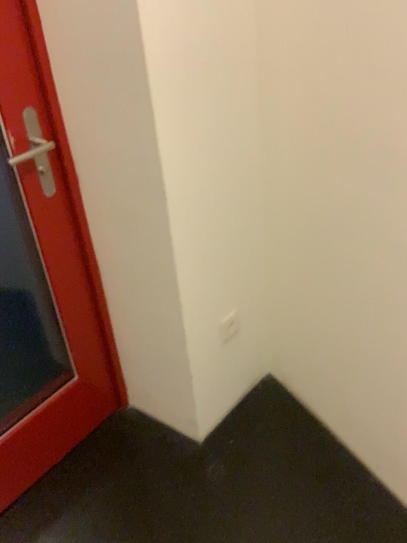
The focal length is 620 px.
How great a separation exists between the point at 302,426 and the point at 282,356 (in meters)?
0.24

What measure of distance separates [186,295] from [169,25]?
0.69 meters

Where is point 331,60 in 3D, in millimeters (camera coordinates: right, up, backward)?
(278, 458, -1345)

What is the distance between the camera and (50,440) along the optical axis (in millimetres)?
1934

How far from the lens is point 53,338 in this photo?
1908 millimetres

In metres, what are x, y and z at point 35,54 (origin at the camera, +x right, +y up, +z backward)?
(-0.39, 0.50, -1.46)

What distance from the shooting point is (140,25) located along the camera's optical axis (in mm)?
1257

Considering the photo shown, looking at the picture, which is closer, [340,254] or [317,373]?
[340,254]

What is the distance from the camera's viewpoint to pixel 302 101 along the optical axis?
4.90ft

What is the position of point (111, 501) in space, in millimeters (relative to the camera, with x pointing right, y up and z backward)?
(-270, -675, -1839)

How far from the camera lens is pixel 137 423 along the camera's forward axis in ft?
6.79

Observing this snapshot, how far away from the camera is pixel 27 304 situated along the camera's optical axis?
2667 mm

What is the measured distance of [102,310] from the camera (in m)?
1.92

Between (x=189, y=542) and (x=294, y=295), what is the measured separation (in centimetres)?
76

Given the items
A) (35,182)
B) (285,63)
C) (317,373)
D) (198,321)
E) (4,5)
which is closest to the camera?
(4,5)

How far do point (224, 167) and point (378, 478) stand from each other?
1.00 metres

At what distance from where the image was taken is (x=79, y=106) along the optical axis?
1504mm

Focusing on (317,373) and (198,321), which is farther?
(317,373)

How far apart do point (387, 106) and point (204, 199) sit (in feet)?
1.78

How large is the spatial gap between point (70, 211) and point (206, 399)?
713mm

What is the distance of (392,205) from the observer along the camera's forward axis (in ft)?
4.38

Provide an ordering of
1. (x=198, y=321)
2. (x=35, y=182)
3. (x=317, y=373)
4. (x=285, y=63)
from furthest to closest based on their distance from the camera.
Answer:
(x=317, y=373)
(x=198, y=321)
(x=35, y=182)
(x=285, y=63)

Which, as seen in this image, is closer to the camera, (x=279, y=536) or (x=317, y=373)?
(x=279, y=536)
